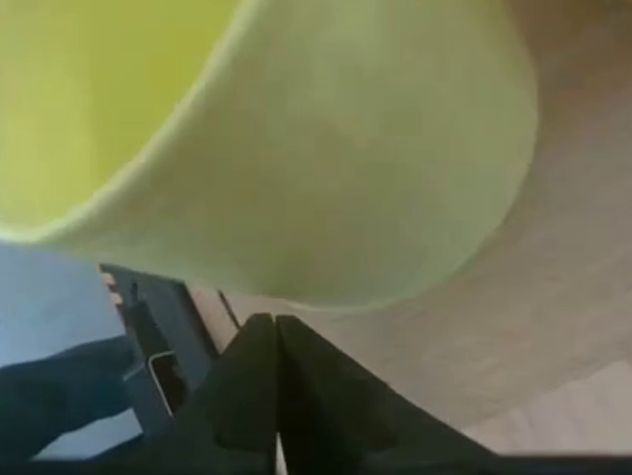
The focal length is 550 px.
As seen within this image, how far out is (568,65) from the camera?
143 millimetres

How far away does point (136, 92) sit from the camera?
12.5 centimetres

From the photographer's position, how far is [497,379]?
5.79 inches

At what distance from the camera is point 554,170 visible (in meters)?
0.14

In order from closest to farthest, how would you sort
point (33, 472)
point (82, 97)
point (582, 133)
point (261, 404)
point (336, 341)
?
1. point (33, 472)
2. point (261, 404)
3. point (82, 97)
4. point (582, 133)
5. point (336, 341)

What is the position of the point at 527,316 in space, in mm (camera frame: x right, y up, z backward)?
(51, -20, -144)

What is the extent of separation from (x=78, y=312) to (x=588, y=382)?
1506mm

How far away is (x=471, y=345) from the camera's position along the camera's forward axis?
0.488 feet

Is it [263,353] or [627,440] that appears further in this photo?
[627,440]

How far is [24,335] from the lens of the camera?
63.75 inches

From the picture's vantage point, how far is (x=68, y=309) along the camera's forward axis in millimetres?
1547

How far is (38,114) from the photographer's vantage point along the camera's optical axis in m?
0.11

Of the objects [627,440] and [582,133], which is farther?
[627,440]

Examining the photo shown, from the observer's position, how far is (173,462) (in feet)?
0.17

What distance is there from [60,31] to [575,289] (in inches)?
5.18

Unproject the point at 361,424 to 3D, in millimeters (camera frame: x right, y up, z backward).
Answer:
(5, -22, -66)

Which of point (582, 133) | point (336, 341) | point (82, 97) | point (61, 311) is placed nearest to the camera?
point (82, 97)

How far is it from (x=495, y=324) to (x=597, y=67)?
0.214 ft

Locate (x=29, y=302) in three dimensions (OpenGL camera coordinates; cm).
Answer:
(-90.1, -20.5, -161.8)

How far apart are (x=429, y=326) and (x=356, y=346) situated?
0.85 inches

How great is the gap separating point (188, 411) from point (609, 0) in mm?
135

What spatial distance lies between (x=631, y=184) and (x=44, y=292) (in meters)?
1.72
